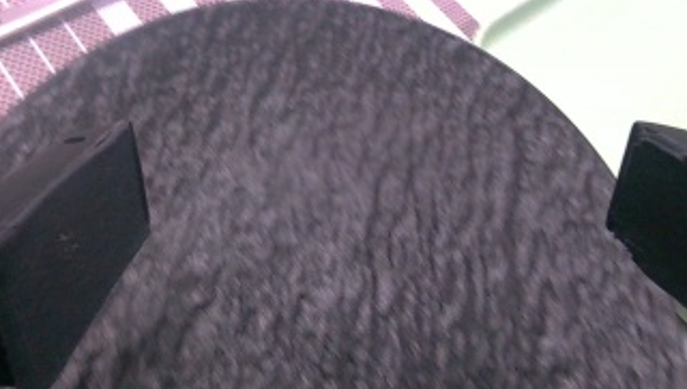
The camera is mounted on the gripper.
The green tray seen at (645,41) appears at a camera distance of 8.8 inches.
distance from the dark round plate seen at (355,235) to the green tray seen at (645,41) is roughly 7.3 inches
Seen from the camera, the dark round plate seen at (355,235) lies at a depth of 5.8 inches.
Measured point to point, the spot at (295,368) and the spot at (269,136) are 2.8 inches apart.
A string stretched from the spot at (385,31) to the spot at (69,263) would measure 5.3 inches.
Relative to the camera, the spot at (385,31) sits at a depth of 6.6 inches.
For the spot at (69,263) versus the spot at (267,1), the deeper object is the spot at (267,1).
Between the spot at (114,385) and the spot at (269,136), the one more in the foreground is the spot at (114,385).
